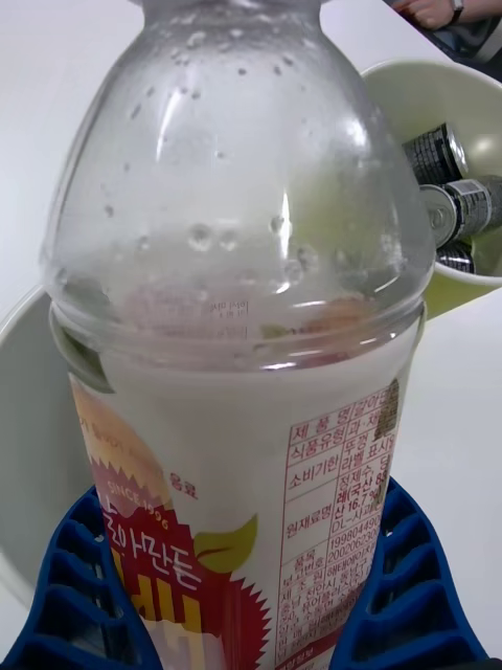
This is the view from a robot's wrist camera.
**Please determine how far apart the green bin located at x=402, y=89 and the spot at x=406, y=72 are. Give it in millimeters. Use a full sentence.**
As the crow flies, the green bin located at x=402, y=89 to the spot at x=406, y=72 is 15 millimetres.

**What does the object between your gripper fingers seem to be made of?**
It seems to be made of clear plastic, with a printed label wrapped around it.

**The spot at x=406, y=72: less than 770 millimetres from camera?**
yes

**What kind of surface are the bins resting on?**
They are on a plain white surface that looks like a tabletop.

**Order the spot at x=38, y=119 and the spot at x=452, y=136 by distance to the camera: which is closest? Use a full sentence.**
Weighing the spot at x=38, y=119 against the spot at x=452, y=136 for camera distance, the nearer is the spot at x=452, y=136.

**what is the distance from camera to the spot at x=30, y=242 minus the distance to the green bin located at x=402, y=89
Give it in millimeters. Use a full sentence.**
The range offset of the spot at x=30, y=242 beyond the green bin located at x=402, y=89 is 96 millimetres.

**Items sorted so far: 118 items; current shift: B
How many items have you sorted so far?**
118 items

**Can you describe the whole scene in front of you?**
My blue gripper fingers are around a clear bottle with a red and white label printed in Korean. Behind it are two round, pale containers on a white surface, and the one on the right holds dark cans. Part of a person's arm shows in the top right corner.

